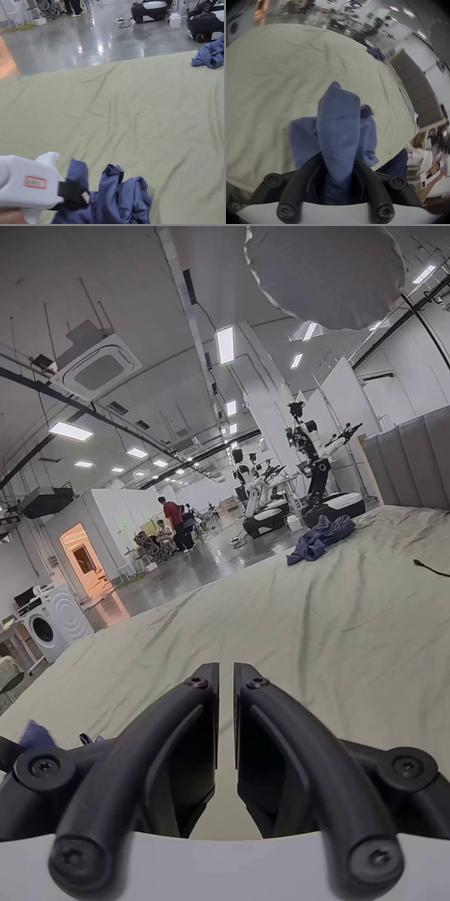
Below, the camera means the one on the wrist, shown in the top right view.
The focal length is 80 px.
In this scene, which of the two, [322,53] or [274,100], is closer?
[274,100]

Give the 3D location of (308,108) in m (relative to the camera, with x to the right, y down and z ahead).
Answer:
(-0.080, -0.009, 0.215)

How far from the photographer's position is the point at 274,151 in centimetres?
13.8

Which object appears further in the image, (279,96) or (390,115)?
(390,115)

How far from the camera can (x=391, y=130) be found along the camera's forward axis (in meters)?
0.347

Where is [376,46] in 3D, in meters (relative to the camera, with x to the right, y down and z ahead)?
(1.579, -2.689, 2.434)

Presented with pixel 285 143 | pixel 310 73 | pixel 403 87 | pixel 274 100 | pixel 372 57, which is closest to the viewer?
pixel 285 143

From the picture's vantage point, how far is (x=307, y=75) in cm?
25.3

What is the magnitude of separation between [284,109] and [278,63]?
0.191m

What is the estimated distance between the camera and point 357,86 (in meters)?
0.343

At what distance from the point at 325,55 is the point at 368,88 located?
26.5cm

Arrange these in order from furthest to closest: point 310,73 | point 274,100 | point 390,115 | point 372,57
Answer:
point 372,57, point 390,115, point 310,73, point 274,100

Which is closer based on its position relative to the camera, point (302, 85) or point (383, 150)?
point (302, 85)

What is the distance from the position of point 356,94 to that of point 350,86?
0.133 ft

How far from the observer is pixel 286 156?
146mm

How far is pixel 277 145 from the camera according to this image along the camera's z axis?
0.482 feet

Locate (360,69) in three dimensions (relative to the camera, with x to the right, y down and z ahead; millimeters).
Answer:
(132, -248, 429)

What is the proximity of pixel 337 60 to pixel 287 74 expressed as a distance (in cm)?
25.7

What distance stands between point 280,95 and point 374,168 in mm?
378

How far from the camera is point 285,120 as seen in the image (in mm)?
176

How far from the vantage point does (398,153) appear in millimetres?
315

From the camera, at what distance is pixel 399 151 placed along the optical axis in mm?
324

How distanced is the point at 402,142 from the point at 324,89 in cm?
50.1
